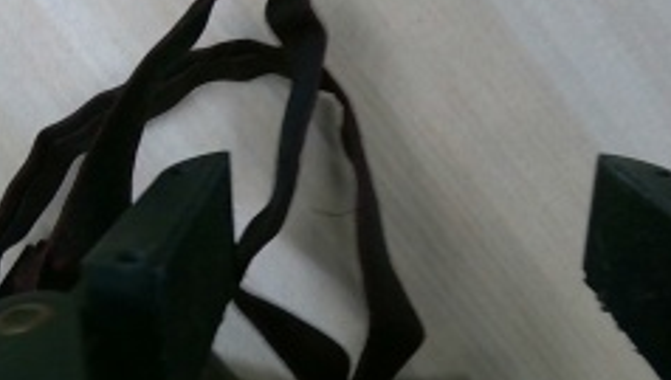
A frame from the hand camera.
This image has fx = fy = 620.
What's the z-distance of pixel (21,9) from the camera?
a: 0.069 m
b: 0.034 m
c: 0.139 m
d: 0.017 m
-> c
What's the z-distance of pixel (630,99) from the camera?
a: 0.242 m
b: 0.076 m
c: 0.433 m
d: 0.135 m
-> d
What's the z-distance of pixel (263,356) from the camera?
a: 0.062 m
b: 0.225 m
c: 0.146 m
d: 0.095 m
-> c
